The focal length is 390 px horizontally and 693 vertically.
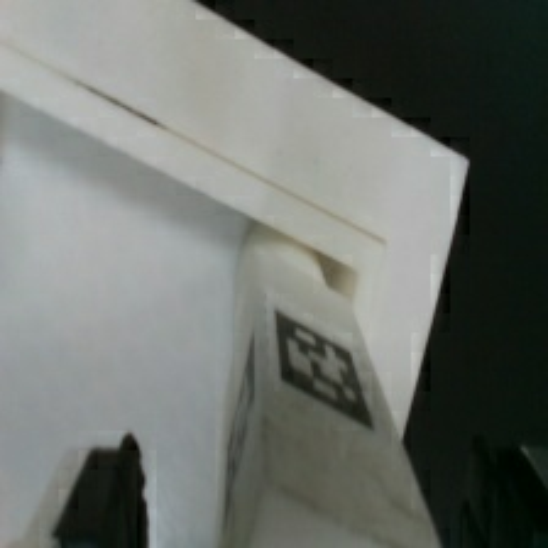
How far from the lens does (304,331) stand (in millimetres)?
96

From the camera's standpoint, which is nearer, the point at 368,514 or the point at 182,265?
the point at 368,514

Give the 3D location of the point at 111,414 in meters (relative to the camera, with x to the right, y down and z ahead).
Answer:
(-0.066, 0.032, 0.153)

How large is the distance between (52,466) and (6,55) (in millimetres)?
93

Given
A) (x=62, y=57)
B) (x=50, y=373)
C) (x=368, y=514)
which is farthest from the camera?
(x=50, y=373)

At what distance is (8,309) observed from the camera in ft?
0.47

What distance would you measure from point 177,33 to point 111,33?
0.69 inches

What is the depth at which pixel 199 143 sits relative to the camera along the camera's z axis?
0.369 ft

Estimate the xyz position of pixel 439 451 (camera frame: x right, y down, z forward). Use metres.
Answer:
(0.071, 0.045, 0.171)

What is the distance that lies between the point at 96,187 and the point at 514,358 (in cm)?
17.2

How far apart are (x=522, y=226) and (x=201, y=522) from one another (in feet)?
0.49

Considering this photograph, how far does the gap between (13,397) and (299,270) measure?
11.5 centimetres

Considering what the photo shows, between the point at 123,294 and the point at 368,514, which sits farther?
the point at 123,294

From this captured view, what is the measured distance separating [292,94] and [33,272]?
3.99 inches

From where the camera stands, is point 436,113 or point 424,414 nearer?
point 436,113

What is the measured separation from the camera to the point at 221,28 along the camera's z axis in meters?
0.11

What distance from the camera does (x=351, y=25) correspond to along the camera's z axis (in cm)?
13.6

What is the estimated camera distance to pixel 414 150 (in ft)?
0.39

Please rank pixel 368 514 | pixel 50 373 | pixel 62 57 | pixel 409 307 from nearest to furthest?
1. pixel 368 514
2. pixel 62 57
3. pixel 409 307
4. pixel 50 373

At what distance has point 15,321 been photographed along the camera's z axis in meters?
0.14

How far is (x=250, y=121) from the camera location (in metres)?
0.11

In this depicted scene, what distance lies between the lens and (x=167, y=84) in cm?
10.9

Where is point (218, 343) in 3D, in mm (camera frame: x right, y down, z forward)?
(-23, 16, 152)
